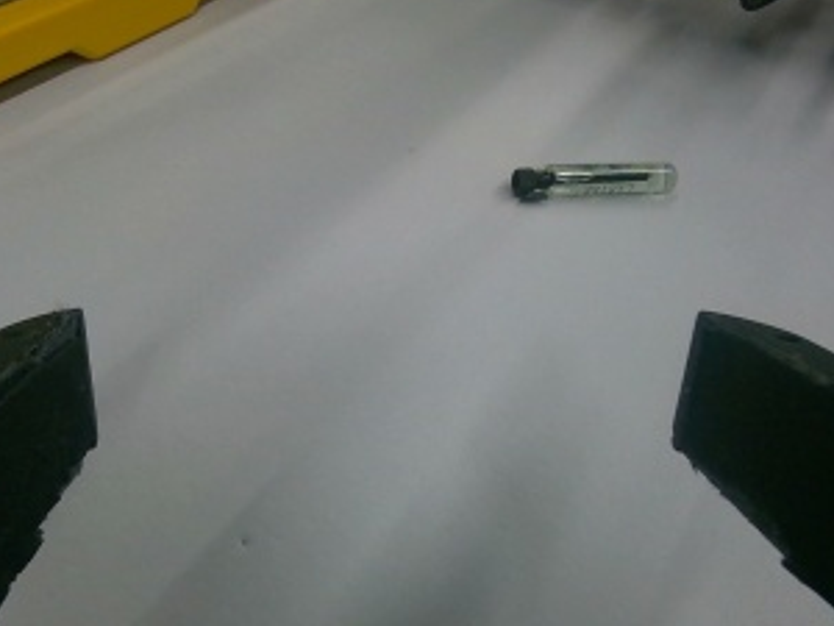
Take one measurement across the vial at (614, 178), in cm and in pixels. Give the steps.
Physical span ≈ 5.3 cm
Edge pixels: (512, 185), (676, 174)
Apparent span = sqrt((676 - 512)^2 + (185 - 174)^2) = 164 px
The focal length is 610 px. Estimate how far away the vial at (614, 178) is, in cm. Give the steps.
Depth = focal length * physical span / apparent span = 610 * 5.3 / 164 = 19.7 cm
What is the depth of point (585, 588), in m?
0.12
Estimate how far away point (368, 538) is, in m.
0.13
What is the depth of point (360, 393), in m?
0.15
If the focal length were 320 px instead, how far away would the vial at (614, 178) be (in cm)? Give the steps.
Depth = focal length * physical span / apparent span = 320 * 5.3 / 164 = 10.3 cm
